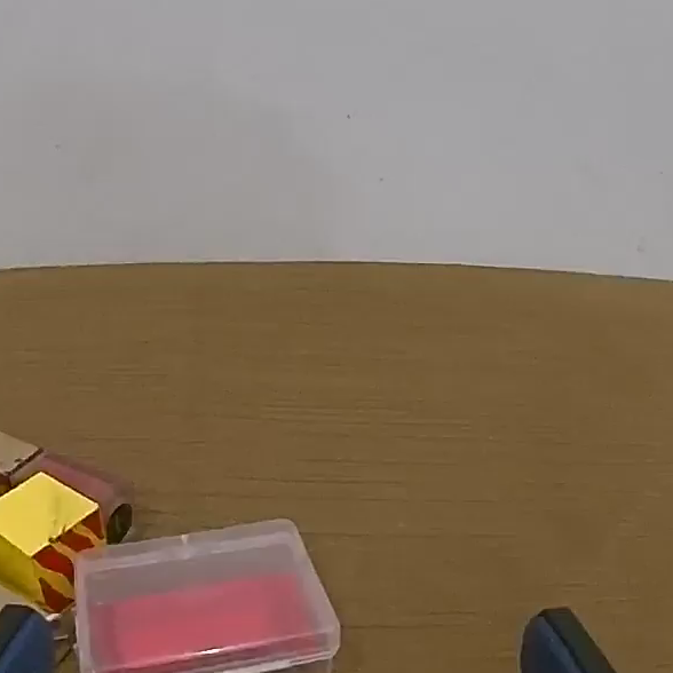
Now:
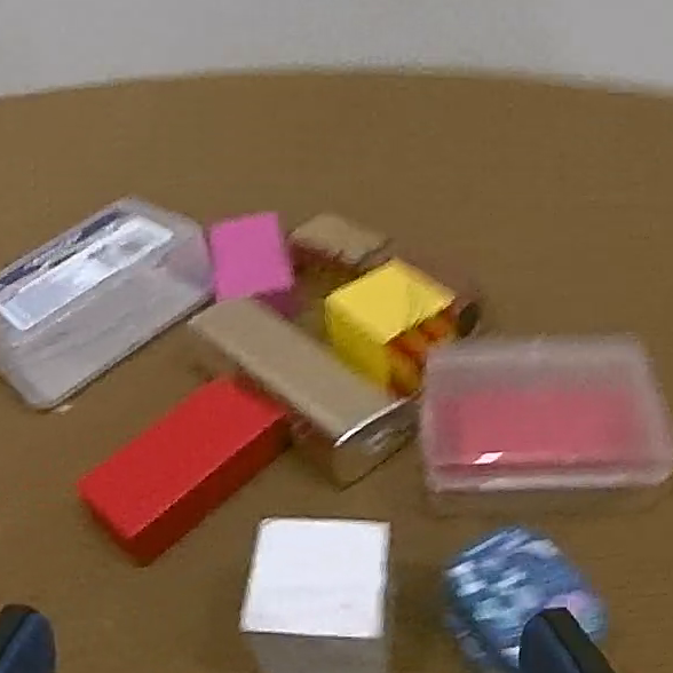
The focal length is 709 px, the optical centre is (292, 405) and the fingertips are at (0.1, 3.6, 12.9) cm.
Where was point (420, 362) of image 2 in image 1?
[70, 572]
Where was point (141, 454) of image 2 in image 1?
out of view
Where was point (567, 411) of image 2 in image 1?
[222, 605]
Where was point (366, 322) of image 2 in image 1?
[9, 536]
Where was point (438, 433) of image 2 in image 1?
[94, 641]
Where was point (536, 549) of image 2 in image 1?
out of view
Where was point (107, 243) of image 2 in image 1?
out of view
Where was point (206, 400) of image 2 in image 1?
out of view
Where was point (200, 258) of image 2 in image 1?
out of view
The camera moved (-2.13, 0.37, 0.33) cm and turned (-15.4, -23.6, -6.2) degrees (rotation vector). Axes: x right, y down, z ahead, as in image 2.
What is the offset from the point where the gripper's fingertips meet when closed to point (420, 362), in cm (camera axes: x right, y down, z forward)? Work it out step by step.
In image 1: (70, 572)
Lens distortion: too large to triangulate
Estimated depth ≈ 23.2 cm
Right of the camera = (x − centre x) × depth / focal length = (420 − 292) × 23.2 / 709 = 4.2 cm
Down from the camera = (y − centre y) × depth / focal length = (362 − 405) × 23.2 / 709 = -1.4 cm
From the fingertips = (right, down, depth) − fingertips = (4.2, -1.4, 23.2) − (0.1, 3.6, 12.9) = (4.1, -5.0, 10.3) cm
Is that point where the fingertips would close? no
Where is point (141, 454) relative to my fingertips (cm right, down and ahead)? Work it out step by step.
In image 1: out of view, so can't triangulate
Estimated depth ≈ 22.6 cm
Right of the camera = (x − centre x) × depth / focal length = (141 − 292) × 22.6 / 709 = -4.8 cm
Down from the camera = (y − centre y) × depth / focal length = (454 − 405) × 22.6 / 709 = 1.6 cm
From the fingertips = (right, down, depth) − fingertips = (-4.8, 1.6, 22.6) − (0.1, 3.6, 12.9) = (-4.9, -2.0, 9.7) cm
Is that point where the fingertips would close? no
